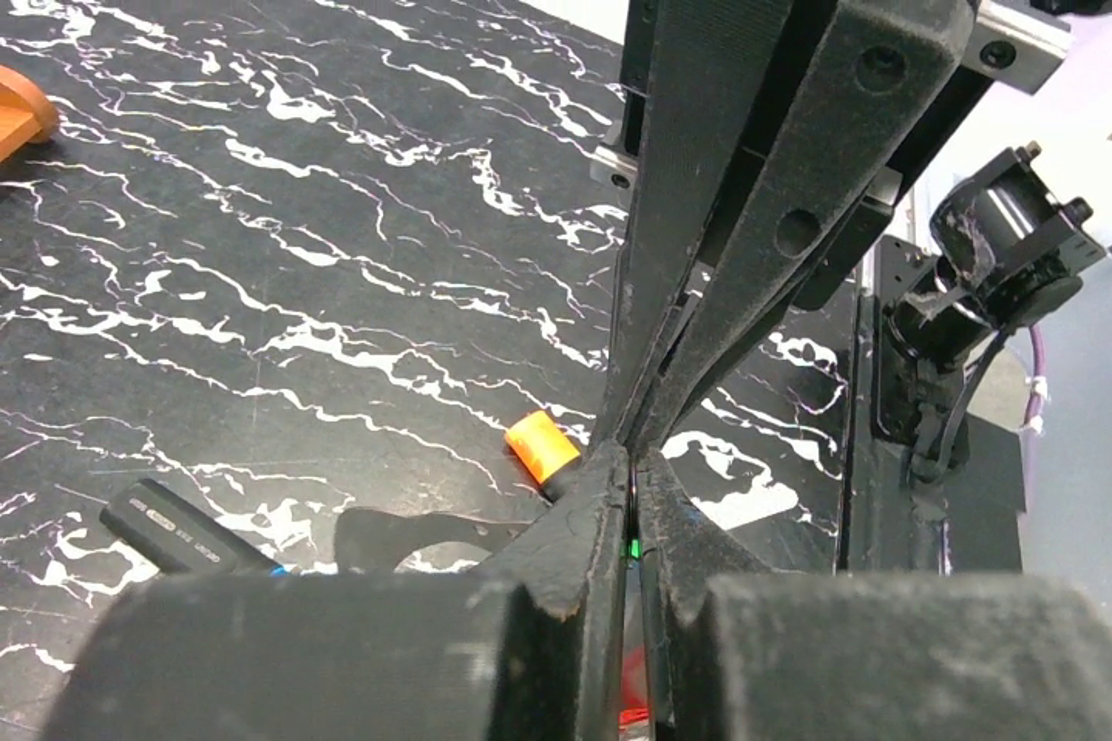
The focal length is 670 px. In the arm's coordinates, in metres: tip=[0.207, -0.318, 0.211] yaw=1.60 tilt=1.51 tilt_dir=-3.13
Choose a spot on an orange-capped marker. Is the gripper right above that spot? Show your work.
Orange-capped marker: at (547, 451)
Going straight down, the gripper lands at: (508, 656)
Gap right in the picture ≈ 0.007 m
Gap up in the picture ≈ 0.096 m
Picture right, in the arm's axes = (cos(yaw), sin(yaw)) = (cos(1.60), sin(1.60)) = (-0.029, 1.000)
Picture up, in the arm's axes = (-sin(yaw), cos(yaw)) = (-1.000, -0.029)
Move = gap right × picture right + gap up × picture up = 0.007 × (-0.029, 1.000) + 0.096 × (-1.000, -0.029) = (-0.096, 0.004) m
Target = tip + move = (0.207, -0.318) + (-0.096, 0.004) = (0.111, -0.314) m
Length of the move = √((-0.096)² + 0.004²) = 0.096 m
Lined up (within 0.02 m)? 0.096 ≥ 0.02, so no
